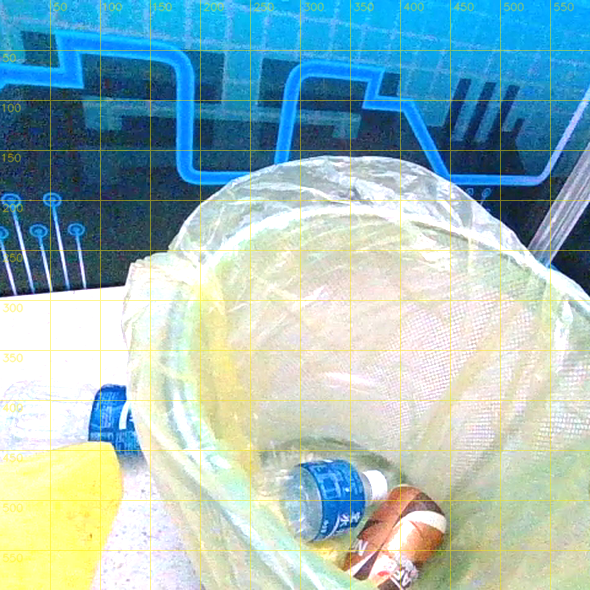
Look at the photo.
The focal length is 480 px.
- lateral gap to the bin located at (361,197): Right 3 millimeters
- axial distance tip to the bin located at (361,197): 247 millimeters
